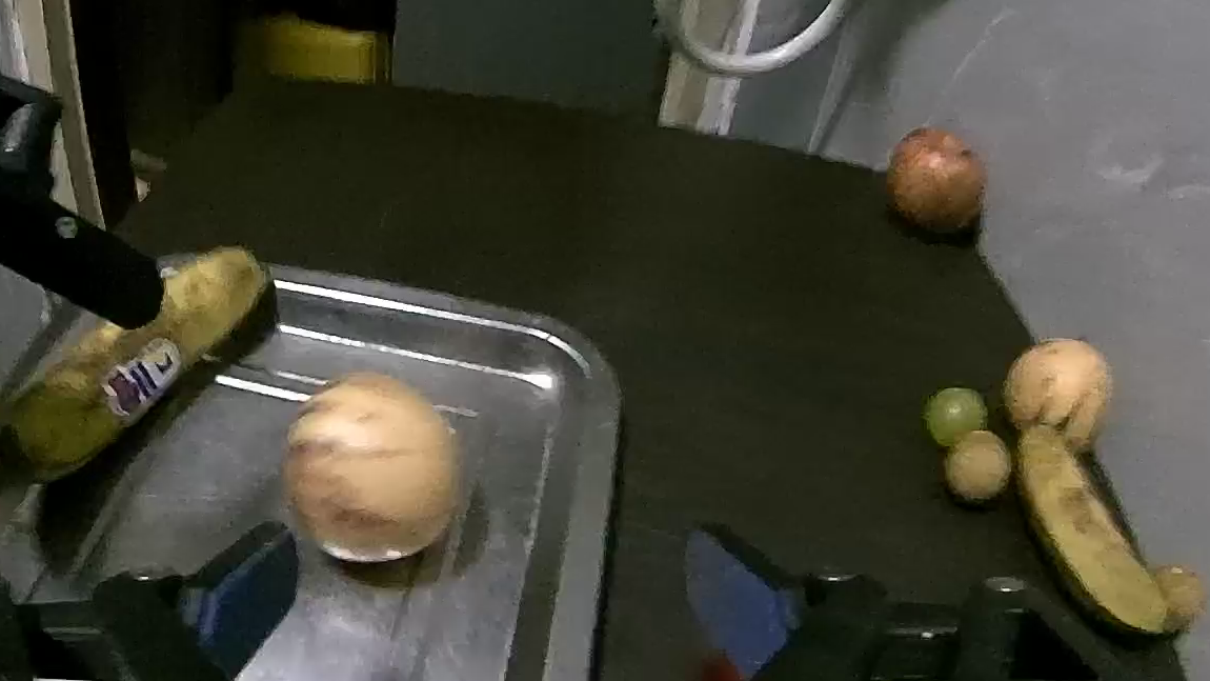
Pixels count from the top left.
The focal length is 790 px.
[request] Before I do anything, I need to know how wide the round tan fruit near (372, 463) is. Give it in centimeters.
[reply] 4.9
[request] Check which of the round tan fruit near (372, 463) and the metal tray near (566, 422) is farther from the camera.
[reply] metal tray
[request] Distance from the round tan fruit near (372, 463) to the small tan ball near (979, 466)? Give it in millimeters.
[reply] 221
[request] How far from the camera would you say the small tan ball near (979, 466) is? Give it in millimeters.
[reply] 254
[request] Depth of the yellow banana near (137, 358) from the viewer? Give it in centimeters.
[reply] 24.6
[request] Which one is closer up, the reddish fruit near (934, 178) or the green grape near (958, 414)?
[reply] green grape
